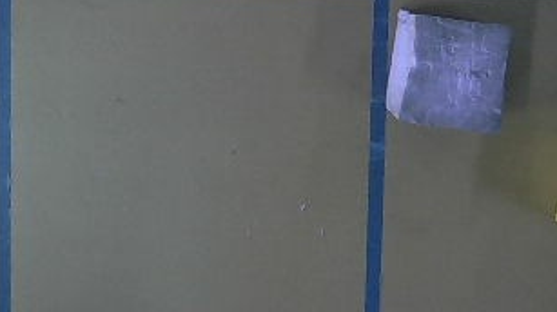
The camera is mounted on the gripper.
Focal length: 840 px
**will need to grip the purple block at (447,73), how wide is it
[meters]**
0.065

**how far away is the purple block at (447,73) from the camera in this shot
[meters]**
0.481

